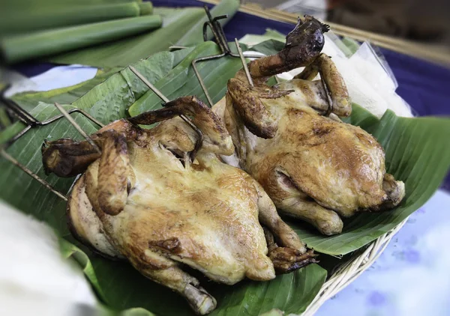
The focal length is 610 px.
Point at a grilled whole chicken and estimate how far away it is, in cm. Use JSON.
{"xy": [307, 137], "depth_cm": 73.8}
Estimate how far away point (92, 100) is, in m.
0.84
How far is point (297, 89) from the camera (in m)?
0.79
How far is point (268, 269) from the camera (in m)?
0.65
